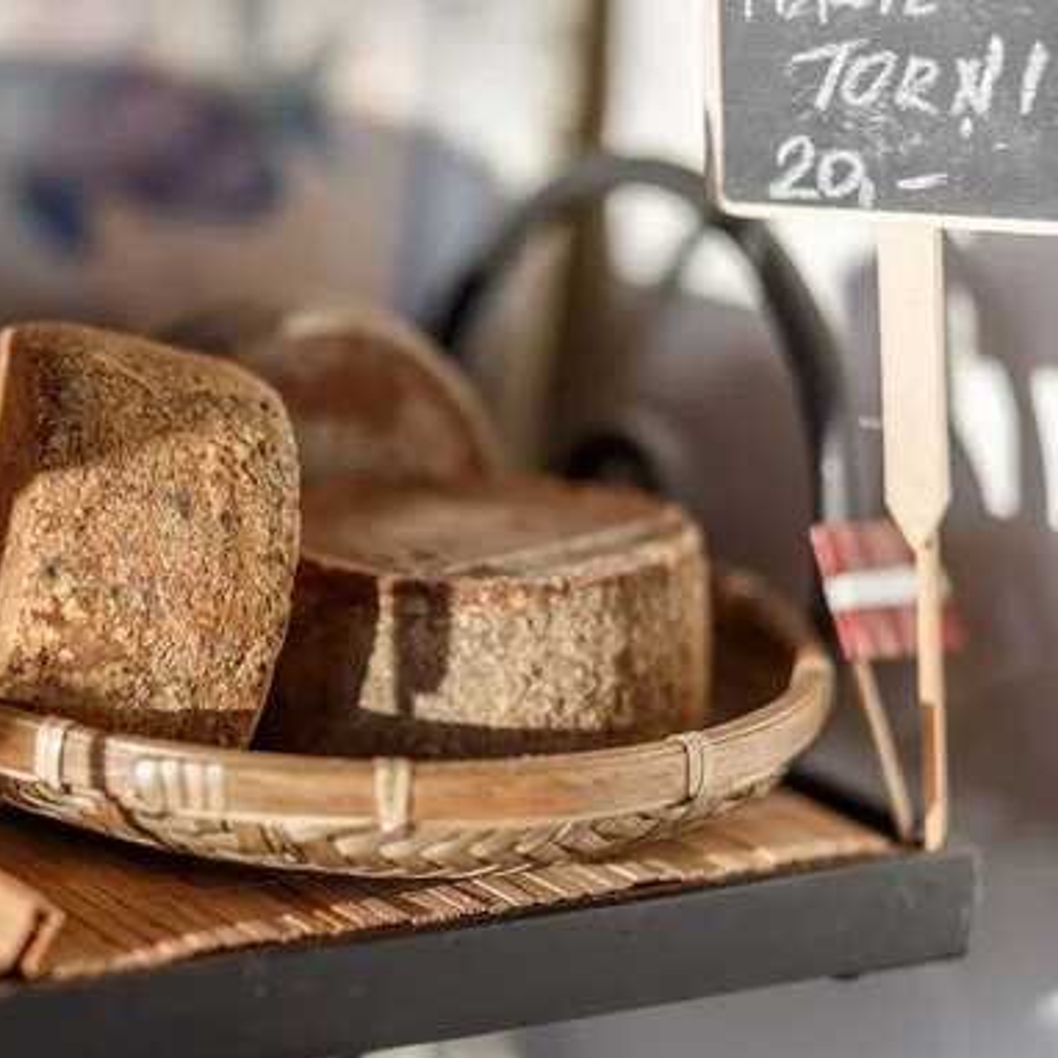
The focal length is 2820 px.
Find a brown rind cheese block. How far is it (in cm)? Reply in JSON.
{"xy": [491, 624], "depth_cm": 88.3}
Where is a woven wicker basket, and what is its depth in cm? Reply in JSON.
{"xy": [372, 793], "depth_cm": 81.9}
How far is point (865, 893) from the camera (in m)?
0.910
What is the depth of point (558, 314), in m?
1.231
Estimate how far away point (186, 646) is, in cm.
86.2
